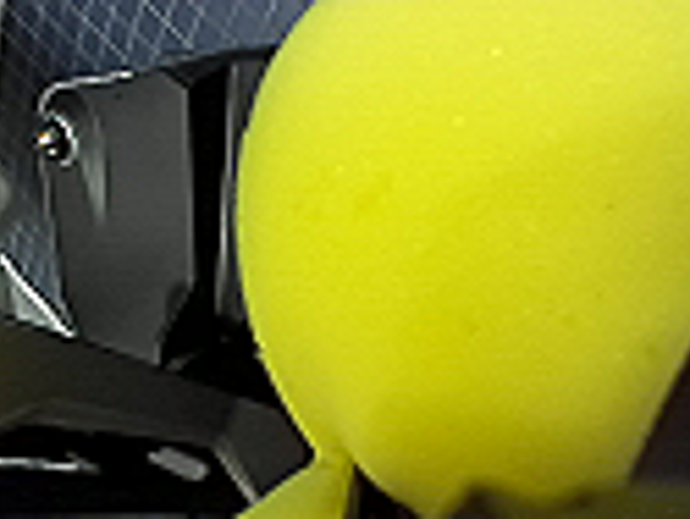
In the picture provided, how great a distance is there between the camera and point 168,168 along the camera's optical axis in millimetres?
435

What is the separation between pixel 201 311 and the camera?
1.555ft

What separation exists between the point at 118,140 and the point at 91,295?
0.618ft

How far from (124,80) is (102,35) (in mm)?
442

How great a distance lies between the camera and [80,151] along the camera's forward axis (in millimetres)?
485

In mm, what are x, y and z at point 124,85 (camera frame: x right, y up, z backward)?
(-204, 161, -439)

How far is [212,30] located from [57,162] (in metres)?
0.306

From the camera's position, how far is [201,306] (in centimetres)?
47.3

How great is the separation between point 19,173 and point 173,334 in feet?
2.811

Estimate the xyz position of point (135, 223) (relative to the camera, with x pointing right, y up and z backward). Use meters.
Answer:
(-0.209, 0.036, -0.474)

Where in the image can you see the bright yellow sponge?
(499, 234)

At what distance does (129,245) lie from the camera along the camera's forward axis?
1.593 ft

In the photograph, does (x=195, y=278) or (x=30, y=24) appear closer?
(x=195, y=278)

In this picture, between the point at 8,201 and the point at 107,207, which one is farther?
the point at 8,201

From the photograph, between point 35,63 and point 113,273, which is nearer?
point 113,273

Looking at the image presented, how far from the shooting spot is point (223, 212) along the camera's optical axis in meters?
0.467

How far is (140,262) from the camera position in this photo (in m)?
0.484

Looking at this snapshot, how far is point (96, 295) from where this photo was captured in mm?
533
